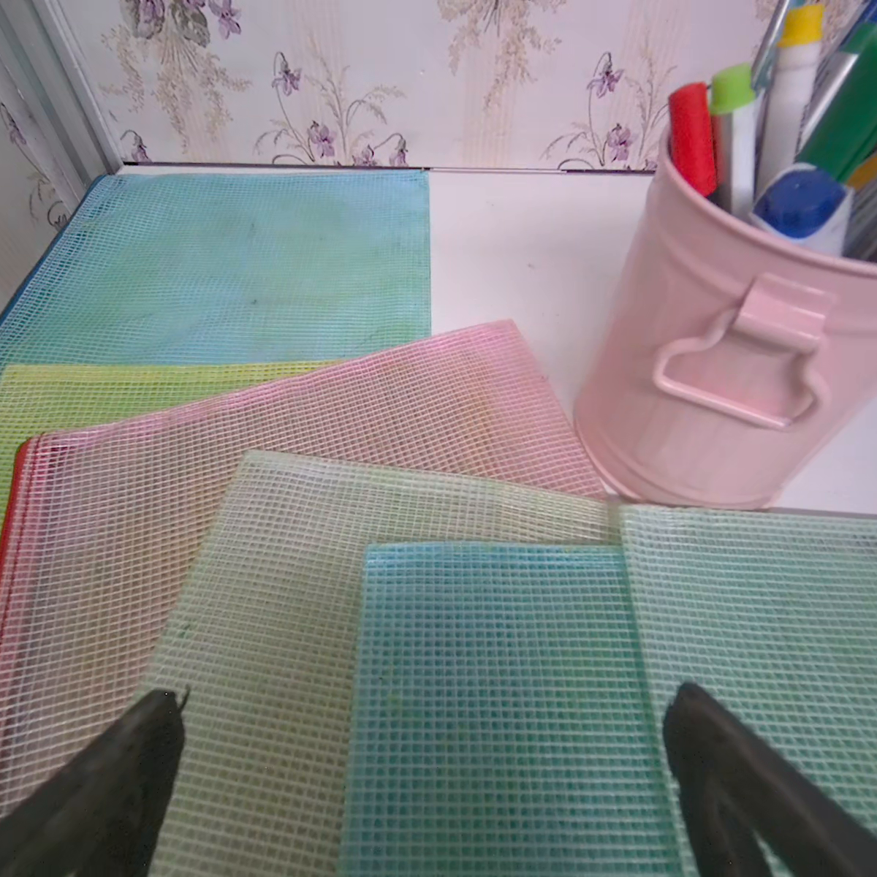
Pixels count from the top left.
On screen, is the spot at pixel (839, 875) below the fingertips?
yes
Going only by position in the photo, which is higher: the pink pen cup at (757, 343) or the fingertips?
the pink pen cup at (757, 343)
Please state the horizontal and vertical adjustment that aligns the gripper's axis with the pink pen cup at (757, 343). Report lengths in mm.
right 88; up 49
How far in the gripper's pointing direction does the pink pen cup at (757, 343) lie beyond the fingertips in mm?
65
